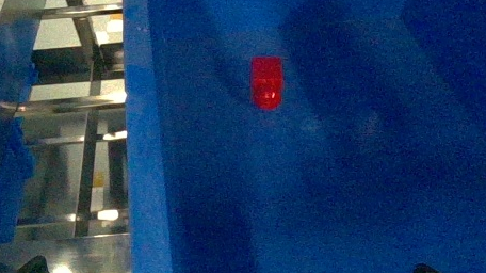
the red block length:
6 cm.
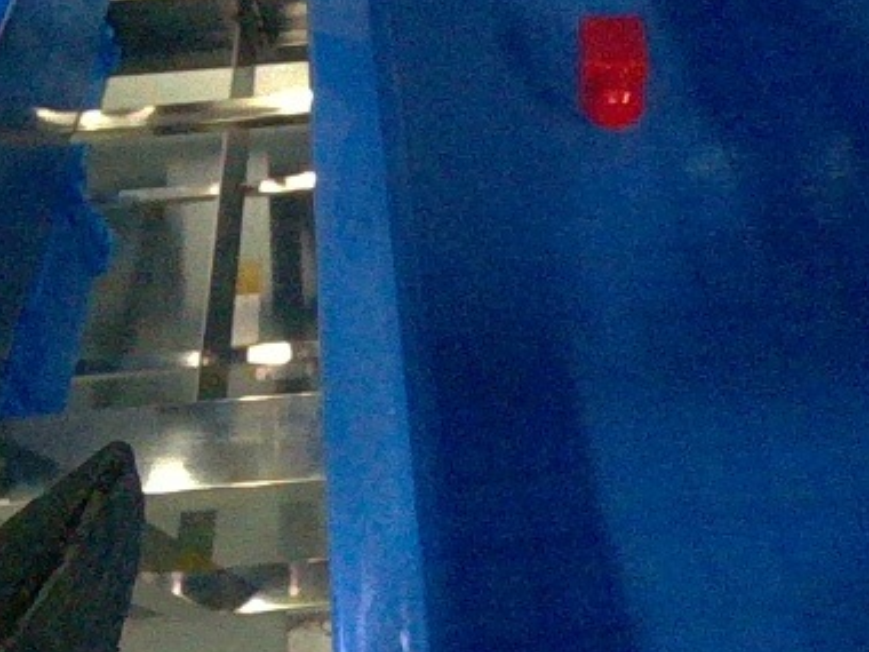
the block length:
6 cm.
